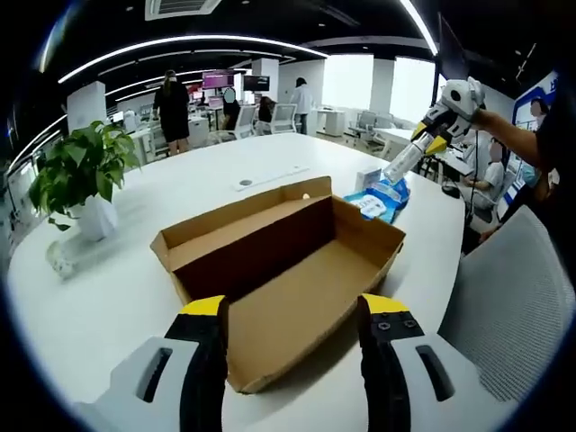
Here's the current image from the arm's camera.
How far away does the brown cardboard shoe box at x=298, y=270 sit from the point where this was shot? Give it in metres. A rough figure will do.
About 0.30 m
From the brown cardboard shoe box at x=298, y=270, how far is the small white box at x=367, y=176? Give it in metres. A rough figure will do.
About 0.37 m
Estimate the distance from the camera to the soft blue-and-white pack at x=380, y=196. Give it in metres. A rough figure will do.
About 0.47 m
The small white box at x=367, y=176: less than 1 m from camera? Yes or no?
Yes
